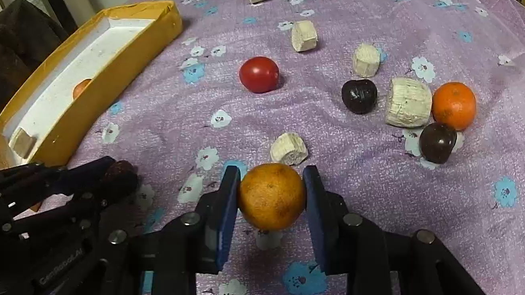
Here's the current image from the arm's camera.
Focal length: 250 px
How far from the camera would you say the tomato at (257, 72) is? 0.181 metres or so.
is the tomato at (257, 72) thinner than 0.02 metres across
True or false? false
